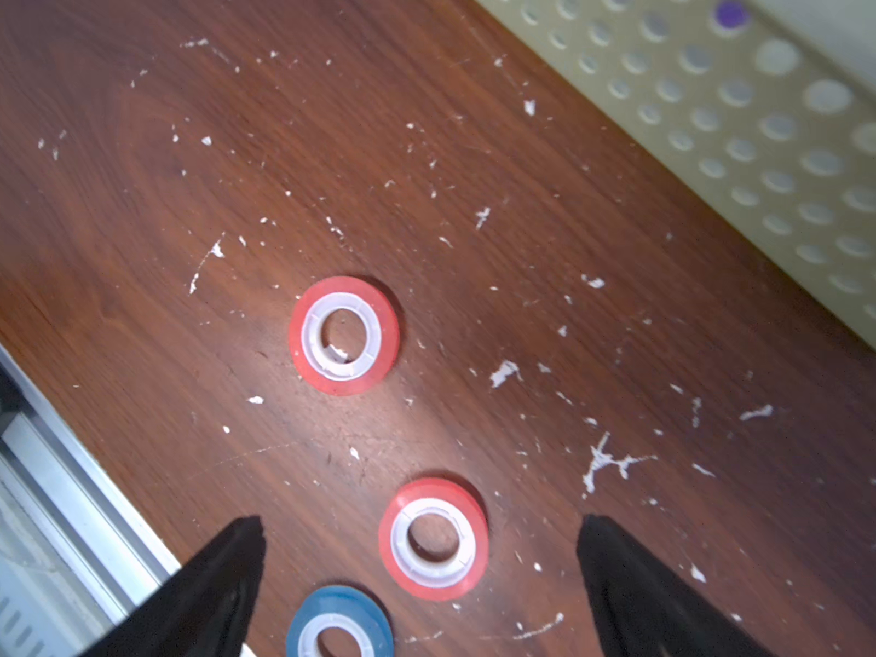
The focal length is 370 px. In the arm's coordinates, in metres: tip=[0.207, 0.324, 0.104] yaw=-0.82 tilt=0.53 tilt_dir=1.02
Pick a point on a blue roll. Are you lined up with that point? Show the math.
Blue roll: at (339, 624)
Spot straight below the gripper: (444, 451)
Error right in the image ~ -0.051 m
Error up in the image ~ -0.080 m
Image right, in the arm's axes = (cos(yaw), sin(yaw)) = (cos(-0.82), sin(-0.82)) = (0.682, -0.731)
Image up, in the arm's axes = (-sin(yaw), cos(yaw)) = (0.731, 0.682)
Move = error right * image right + error up * image up = -0.051 * (0.682, -0.731) + (-0.080) * (0.731, 0.682) = (-0.093, -0.017) m
Target = tip + move = (0.207, 0.324) + (-0.093, -0.017) = (0.114, 0.307) m
Length of the move = sqrt((-0.093)**2 + (-0.017)**2) = 0.095 m
Lined up (within 0.02 m)? 0.095 >= 0.02, so no
